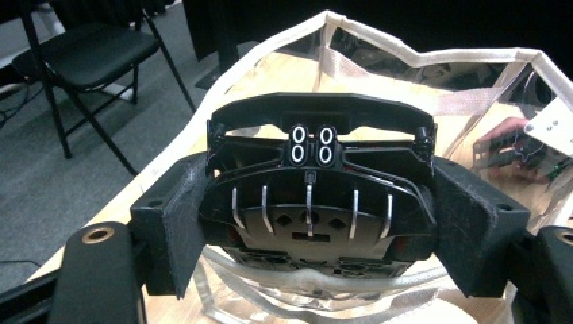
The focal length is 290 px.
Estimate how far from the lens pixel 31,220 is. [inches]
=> Approximately 43.0 in.
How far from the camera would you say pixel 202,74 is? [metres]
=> Approximately 1.615 m.
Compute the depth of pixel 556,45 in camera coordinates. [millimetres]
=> I'd estimate 915 mm.
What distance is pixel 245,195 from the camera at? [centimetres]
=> Roughly 8.2 cm from the viewpoint.
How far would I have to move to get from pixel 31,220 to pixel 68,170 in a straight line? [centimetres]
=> approx 24.1 cm
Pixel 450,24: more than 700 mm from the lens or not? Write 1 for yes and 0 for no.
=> 1
